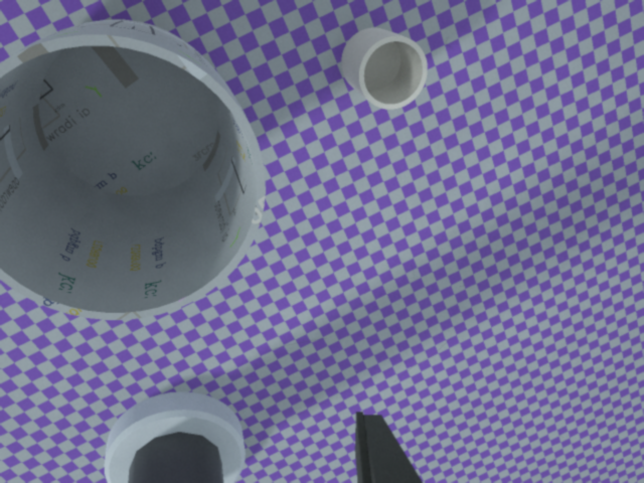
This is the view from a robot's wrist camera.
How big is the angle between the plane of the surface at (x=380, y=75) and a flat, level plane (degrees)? approximately 0°
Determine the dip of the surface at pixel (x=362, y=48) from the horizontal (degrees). approximately 90°
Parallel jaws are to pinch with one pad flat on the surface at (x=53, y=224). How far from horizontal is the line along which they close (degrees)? approximately 4°
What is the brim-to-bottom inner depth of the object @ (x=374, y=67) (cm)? approximately 3 cm
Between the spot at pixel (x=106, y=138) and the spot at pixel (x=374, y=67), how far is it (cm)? approximately 14 cm
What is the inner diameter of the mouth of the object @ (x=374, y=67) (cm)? approximately 3 cm
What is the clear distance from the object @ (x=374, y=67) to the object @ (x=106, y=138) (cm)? approximately 6 cm
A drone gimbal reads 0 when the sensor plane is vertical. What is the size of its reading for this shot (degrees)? approximately 60°
